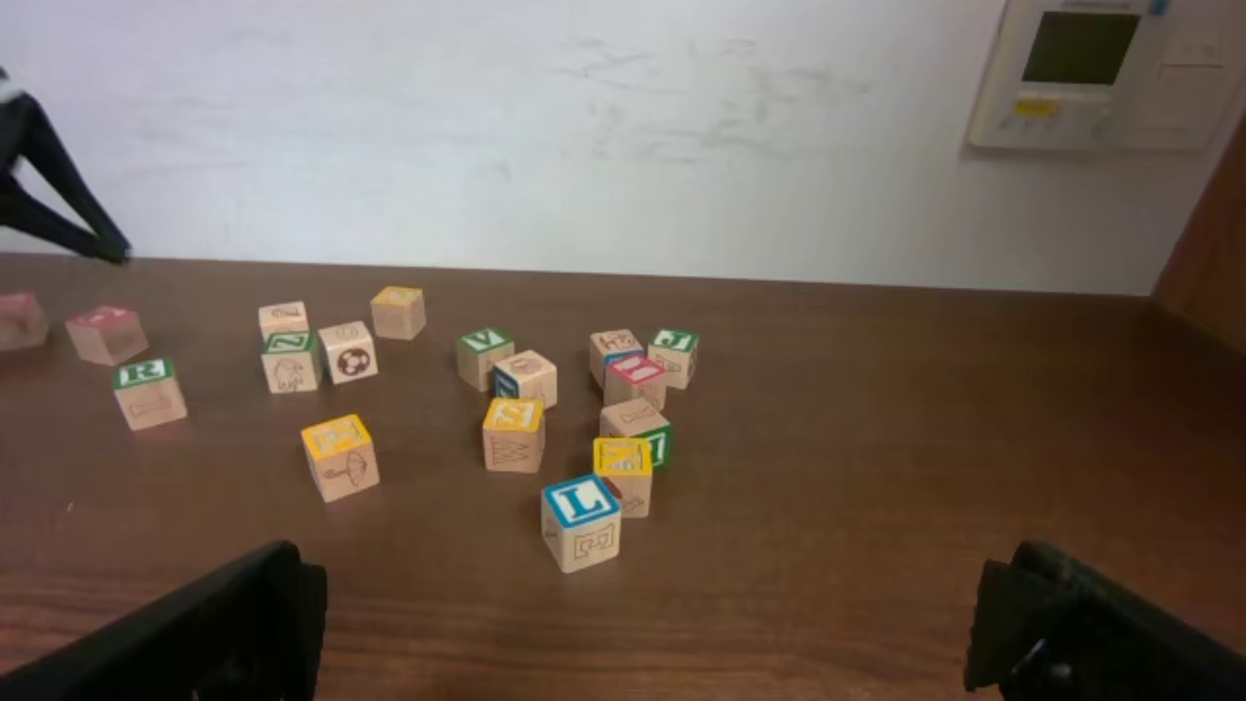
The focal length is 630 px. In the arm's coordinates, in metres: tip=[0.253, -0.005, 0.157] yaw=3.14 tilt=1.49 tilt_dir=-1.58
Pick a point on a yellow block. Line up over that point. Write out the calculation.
Yellow block: pixel (335, 437)
Going straight down, the gripper lands: below the image
Offset right in the image ≈ -0.148 m
Offset up in the image ≈ 0.206 m
Image right, in the arm's axes = (cos(yaw), sin(yaw)) = (cos(3.14), sin(3.14)) = (-1.000, 0.002)
Image up, in the arm's axes = (-sin(yaw), cos(yaw)) = (-0.002, -1.000)
Move = offset right × image right + offset up × image up = -0.148 × (-1.000, 0.002) + 0.206 × (-0.002, -1.000) = (0.148, -0.206) m
Goal = tip + move = (0.253, -0.005) + (0.148, -0.206) = (0.401, -0.211) m
Length of the move = √(0.148² + (-0.206)²) = 0.254 m
Already lined up (within 0.02 m)? 0.254 ≥ 0.02, so no
